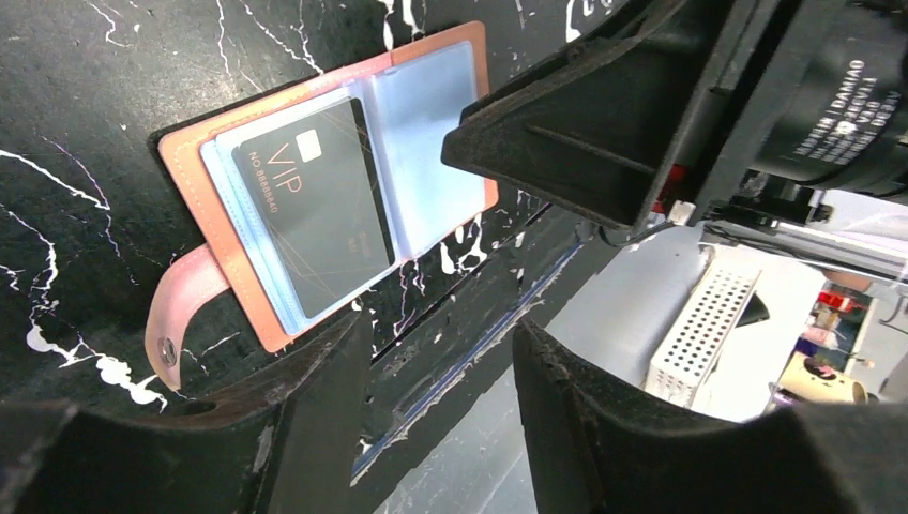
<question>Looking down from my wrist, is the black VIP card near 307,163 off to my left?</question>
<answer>Yep</answer>
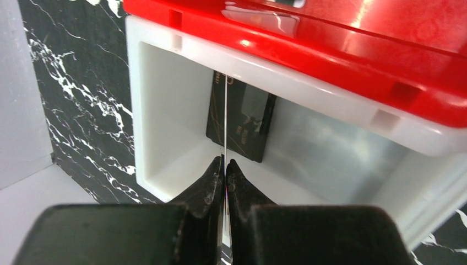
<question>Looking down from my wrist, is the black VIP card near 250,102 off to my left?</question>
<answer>Nope</answer>
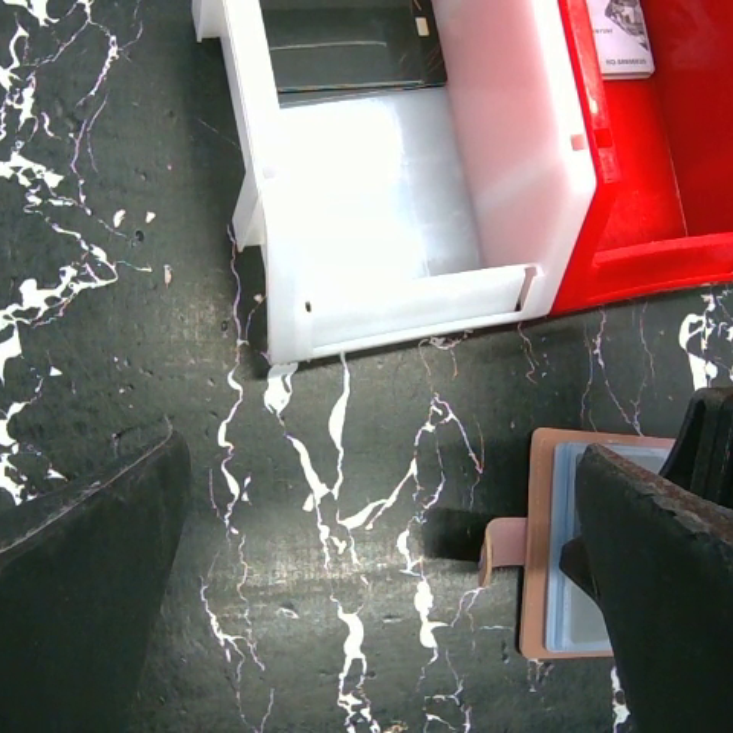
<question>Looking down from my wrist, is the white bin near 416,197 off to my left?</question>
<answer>Nope</answer>
